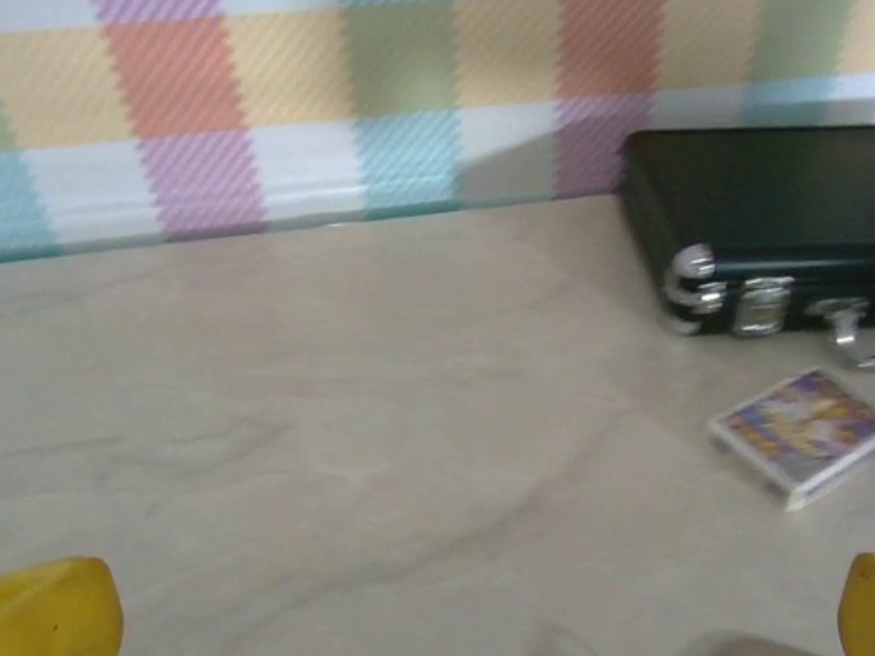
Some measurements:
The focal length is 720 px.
What's the depth to the black case at x=768, y=228? 45.3 cm
Quick one: lateral offset from the jaws to the black case at x=768, y=228? right: 18.8 cm
